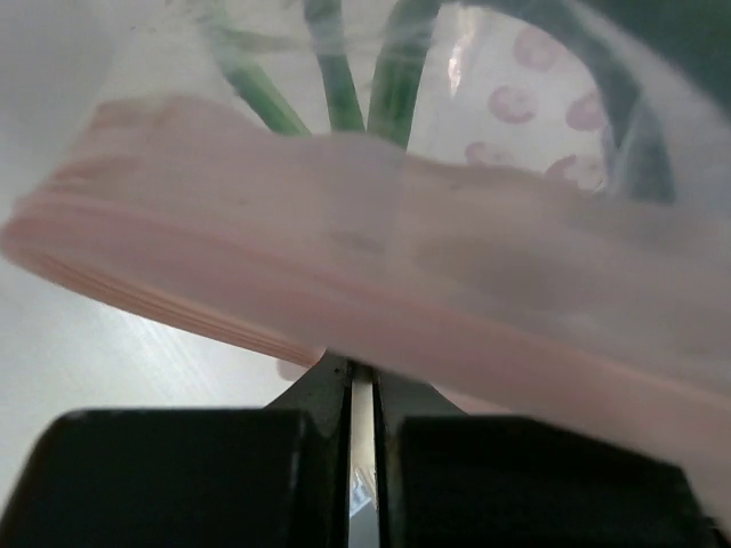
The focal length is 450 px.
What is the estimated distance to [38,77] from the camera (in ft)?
0.87

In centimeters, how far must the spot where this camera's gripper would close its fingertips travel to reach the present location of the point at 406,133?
11.5

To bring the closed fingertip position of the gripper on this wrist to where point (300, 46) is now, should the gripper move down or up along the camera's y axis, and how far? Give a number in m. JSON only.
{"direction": "up", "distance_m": 0.126}

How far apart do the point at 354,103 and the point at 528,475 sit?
21.1cm

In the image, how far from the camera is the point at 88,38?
0.903 feet

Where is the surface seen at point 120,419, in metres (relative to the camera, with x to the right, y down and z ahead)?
(-0.019, 0.011, 0.034)

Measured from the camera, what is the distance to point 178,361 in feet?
1.12

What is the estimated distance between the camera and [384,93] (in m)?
0.22

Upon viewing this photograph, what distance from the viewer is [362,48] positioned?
21.4cm

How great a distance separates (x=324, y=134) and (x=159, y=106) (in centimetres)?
7.8

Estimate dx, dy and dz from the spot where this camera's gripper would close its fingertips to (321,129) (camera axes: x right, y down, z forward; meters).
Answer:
(-0.021, -0.088, 0.069)

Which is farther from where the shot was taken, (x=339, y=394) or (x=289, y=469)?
(x=339, y=394)

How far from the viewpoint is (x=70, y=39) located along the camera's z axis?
0.27 meters

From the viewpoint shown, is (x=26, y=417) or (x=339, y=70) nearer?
(x=339, y=70)

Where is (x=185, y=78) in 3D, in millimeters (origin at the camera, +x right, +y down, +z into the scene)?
(-87, -92, 212)

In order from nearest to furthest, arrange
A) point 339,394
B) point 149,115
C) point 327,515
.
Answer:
point 327,515 → point 339,394 → point 149,115

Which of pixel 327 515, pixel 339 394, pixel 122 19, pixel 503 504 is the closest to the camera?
pixel 503 504

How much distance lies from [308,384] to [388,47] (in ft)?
0.59

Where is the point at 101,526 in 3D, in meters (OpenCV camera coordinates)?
(-0.018, 0.017, 0.029)

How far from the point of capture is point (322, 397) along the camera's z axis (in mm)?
85

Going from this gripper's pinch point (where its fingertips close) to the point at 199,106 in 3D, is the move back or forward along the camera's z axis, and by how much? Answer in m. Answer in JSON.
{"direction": "forward", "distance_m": 0.062}

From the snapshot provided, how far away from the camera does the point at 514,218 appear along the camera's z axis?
8.66 inches

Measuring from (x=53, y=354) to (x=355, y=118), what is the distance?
0.25 meters

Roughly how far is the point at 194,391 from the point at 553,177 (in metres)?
0.30

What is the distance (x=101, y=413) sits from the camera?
0.113 ft

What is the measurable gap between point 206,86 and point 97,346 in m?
0.20

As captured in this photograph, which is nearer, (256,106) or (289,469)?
(289,469)
